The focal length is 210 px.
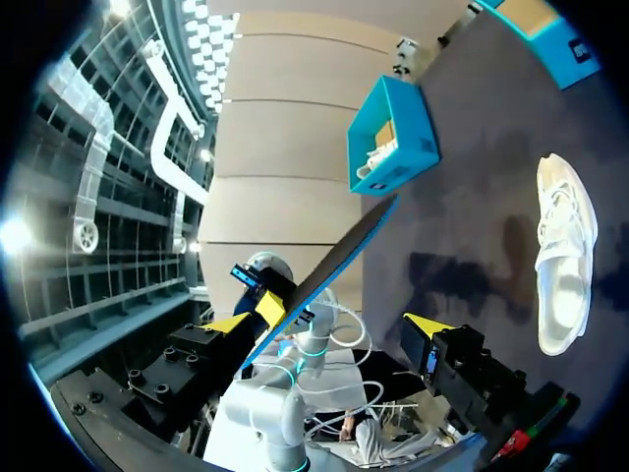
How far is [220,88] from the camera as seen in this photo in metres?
3.976

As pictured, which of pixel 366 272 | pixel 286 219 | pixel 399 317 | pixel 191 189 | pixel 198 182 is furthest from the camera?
pixel 198 182

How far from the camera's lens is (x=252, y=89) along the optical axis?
154.2cm

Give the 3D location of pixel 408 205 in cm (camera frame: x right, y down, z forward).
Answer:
(26.5, -12.2, 64.0)

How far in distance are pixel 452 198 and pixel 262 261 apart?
463 millimetres

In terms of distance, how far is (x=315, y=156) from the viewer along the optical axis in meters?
1.918

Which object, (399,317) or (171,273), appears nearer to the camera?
(399,317)

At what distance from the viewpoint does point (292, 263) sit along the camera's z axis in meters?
1.740

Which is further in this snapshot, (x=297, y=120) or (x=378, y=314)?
(x=297, y=120)

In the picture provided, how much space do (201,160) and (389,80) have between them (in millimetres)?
6809

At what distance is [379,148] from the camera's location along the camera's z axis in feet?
2.009

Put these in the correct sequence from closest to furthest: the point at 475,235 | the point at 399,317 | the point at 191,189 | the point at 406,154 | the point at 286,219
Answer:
the point at 475,235 < the point at 406,154 < the point at 399,317 < the point at 286,219 < the point at 191,189

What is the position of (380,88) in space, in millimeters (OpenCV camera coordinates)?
(174, -506, 527)

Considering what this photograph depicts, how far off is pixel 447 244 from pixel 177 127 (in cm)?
680.0

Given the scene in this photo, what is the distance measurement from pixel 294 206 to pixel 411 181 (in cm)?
133.0

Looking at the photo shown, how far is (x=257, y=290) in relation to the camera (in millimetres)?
272

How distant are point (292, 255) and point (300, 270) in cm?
16.2

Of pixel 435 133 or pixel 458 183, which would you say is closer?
pixel 458 183

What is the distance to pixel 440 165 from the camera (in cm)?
47.5

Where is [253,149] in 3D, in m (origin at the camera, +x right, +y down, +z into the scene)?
(-0.723, -0.889, 1.769)

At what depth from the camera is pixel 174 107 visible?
317.3cm

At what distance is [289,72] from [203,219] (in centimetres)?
166.7

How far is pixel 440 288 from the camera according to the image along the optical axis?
48.3cm
